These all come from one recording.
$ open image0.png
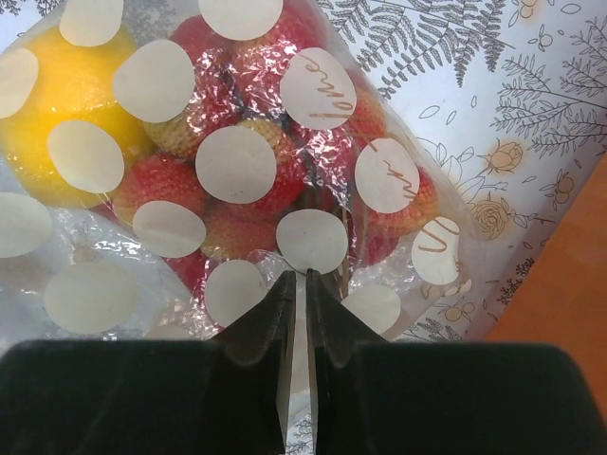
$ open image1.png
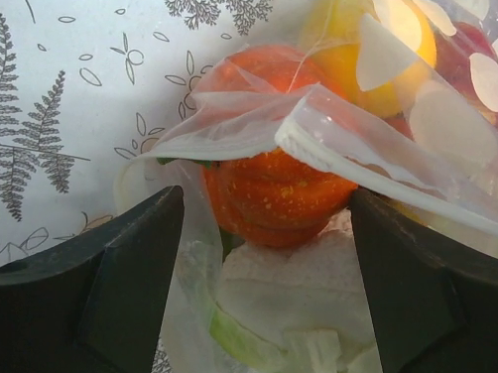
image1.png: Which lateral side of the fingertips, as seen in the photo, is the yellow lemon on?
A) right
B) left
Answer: A
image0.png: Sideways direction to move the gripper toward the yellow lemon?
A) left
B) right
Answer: A
